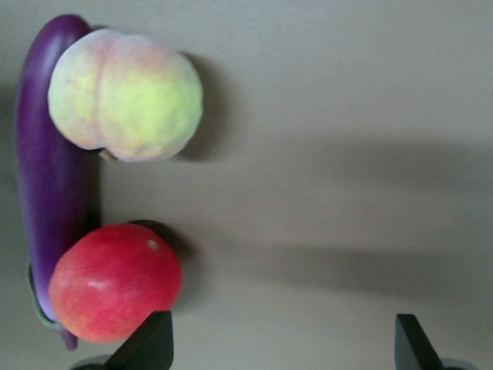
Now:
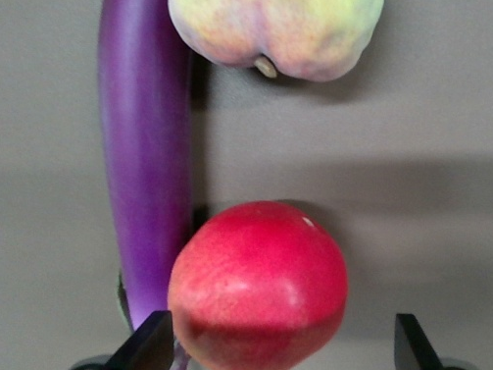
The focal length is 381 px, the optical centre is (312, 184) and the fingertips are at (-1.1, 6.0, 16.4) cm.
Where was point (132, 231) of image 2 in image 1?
[36, 236]
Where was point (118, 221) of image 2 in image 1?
[27, 228]
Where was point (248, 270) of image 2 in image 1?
[96, 274]
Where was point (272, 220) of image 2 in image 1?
[121, 243]
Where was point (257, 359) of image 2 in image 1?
[97, 328]
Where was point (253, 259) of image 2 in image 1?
[100, 268]
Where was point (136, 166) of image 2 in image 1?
[39, 196]
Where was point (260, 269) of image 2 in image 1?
[103, 275]
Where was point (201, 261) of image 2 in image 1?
[69, 264]
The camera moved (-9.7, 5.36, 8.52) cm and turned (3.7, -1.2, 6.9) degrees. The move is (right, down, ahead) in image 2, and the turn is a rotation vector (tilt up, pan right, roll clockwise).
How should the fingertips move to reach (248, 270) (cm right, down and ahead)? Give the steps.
Match in image 1: (96, 274)
Lens distortion: small
Corrected for the turn = (96, 274) rotated by (-3.7, 1.2, -6.9) degrees = (116, 324)
Parallax in x = 116 - 248 = -132 px
Pixels from centre = 116 - 312 = -196 px
Depth = (focal length * move right - pixels from centre * move ahead) / parallax = (381 * (-9.7) - (-196) * 8.52) / (-132) = (-3695.7 - (-1669.92)) / (-132) = -2025.78 / (-132) = 15.3 cm
Right of the camera = (x - centre x) * depth / focal length = (248 - 312) * 15.3 / 381 = -2.6 cm
Down from the camera = (y - centre y) * depth / focal length = (270 - 184) * 15.3 / 381 = 3.5 cm
Offset = (right, down, depth) - fingertips = (-2.6, 3.5, 15.3) - (-1.1, 6.0, 16.4) = (-1.5, -2.5, -1.1) cm
Would the fingertips close on that exact spot? no
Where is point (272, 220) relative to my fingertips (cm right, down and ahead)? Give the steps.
Match in image 1: (121, 243)
Lens distortion: small
Corrected for the turn = (121, 243) rotated by (-3.7, 1.2, -6.9) degrees = (138, 290)
Parallax in x = 138 - 272 = -134 px
Pixels from centre = 138 - 312 = -174 px
Depth = (focal length * move right - pixels from centre * move ahead) / parallax = (381 * (-9.7) - (-174) * 8.52) / (-134) = (-3695.7 - (-1482.48)) / (-134) = -2213.22 / (-134) = 16.5 cm
Right of the camera = (x - centre x) * depth / focal length = (272 - 312) * 16.5 / 381 = -1.7 cm
Down from the camera = (y - centre y) * depth / focal length = (220 - 184) * 16.5 / 381 = 1.6 cm
Offset = (right, down, depth) - fingertips = (-1.7, 1.6, 16.5) - (-1.1, 6.0, 16.4) = (-0.6, -4.4, 0.1) cm
Would the fingertips close on that exact spot? no
